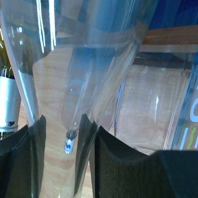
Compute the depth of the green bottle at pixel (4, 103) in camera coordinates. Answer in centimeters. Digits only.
16.7
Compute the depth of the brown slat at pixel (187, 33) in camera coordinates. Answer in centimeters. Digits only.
9.1
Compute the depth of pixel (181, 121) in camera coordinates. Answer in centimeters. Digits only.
14.5
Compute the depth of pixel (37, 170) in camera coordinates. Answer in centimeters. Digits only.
10.4
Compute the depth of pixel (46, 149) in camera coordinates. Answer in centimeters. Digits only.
10.9
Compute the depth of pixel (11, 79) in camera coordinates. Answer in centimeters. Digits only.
16.4
